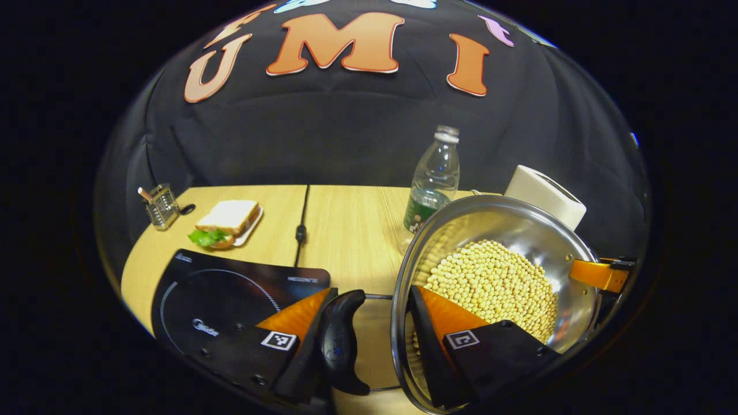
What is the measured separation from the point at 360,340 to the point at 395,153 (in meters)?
0.47

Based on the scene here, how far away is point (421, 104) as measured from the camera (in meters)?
0.38

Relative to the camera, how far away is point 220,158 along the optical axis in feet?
1.40

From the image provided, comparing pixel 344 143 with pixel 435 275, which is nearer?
pixel 435 275

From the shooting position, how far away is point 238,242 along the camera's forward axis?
0.909 feet

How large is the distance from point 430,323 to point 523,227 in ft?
0.72

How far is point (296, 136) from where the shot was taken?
16.61 inches

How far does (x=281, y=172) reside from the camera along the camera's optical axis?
0.49m

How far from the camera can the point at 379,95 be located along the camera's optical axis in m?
0.36

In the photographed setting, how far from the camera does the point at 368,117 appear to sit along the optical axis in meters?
0.40

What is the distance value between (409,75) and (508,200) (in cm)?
39.3

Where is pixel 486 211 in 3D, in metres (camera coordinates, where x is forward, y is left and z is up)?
(0.187, -0.141, -0.003)

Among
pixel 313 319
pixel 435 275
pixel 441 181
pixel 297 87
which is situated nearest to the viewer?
pixel 313 319

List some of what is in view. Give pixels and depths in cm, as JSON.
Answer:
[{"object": "induction cooktop", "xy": [230, 291], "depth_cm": 16.3}]

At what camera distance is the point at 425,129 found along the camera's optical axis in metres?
0.42

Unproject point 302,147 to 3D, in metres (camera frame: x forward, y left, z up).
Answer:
(0.444, 0.179, 0.188)

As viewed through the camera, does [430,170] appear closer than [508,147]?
Yes

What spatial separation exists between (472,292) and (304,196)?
44.3 centimetres
